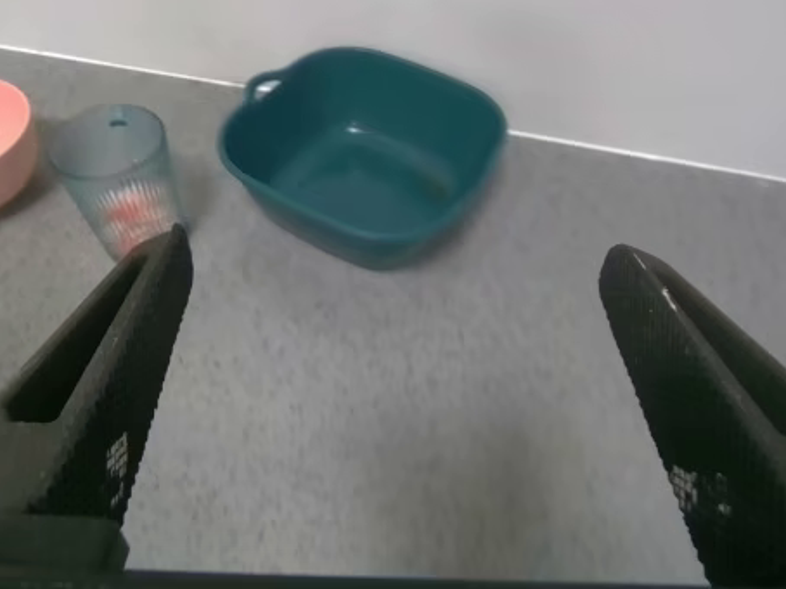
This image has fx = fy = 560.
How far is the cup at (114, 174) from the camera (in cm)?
39.6
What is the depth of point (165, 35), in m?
0.612
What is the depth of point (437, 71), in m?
0.513
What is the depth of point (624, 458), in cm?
38.6
